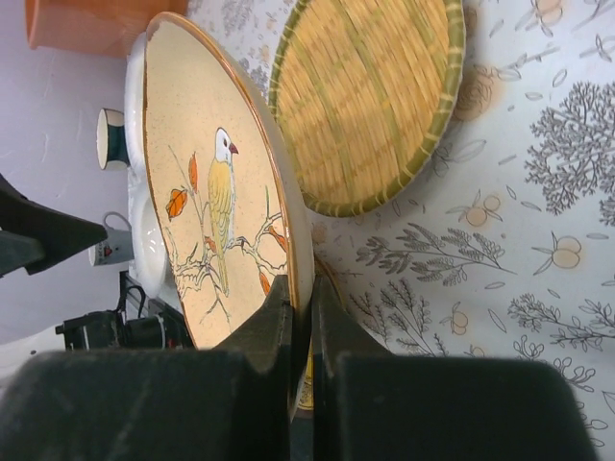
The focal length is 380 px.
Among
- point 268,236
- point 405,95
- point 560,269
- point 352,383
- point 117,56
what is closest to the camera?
point 352,383

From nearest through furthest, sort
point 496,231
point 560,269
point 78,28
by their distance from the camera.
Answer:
point 560,269
point 496,231
point 78,28

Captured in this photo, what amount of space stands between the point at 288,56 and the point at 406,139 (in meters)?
0.144

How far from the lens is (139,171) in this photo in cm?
58.2

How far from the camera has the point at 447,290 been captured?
22.3 cm

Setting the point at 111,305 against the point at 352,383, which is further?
the point at 111,305

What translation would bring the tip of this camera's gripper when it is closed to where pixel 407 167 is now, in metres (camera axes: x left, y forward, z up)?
(-0.058, 0.063, 0.057)

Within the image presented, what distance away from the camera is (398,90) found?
231 millimetres

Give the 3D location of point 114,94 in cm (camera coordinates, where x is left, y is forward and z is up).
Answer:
(41.6, 80.7, 30.3)

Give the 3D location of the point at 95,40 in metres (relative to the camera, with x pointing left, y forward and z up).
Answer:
(0.341, 0.600, 0.312)

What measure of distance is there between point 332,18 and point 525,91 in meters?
0.150

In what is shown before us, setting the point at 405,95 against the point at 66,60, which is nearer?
the point at 405,95

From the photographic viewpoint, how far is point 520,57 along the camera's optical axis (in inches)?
7.32

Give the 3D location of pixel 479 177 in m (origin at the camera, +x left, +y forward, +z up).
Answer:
(-0.094, 0.205, 0.031)

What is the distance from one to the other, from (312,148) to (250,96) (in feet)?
0.583

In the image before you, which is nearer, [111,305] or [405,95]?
[405,95]

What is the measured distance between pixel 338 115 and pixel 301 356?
20.9 cm

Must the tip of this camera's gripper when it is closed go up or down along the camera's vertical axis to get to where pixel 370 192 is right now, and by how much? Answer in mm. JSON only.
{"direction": "up", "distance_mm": 46}

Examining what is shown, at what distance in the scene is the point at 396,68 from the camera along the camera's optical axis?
23.2 centimetres

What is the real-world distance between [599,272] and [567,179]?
4.4 cm

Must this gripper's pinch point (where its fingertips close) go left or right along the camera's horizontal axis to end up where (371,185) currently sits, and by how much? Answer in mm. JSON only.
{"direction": "right", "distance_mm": 42}

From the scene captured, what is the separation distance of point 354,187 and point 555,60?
12.8 cm

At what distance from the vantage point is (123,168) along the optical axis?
720 millimetres

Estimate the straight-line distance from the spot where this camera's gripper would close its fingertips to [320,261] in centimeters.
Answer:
15.8

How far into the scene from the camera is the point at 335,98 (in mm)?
278

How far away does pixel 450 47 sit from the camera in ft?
0.624

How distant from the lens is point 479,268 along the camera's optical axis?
20.7 centimetres
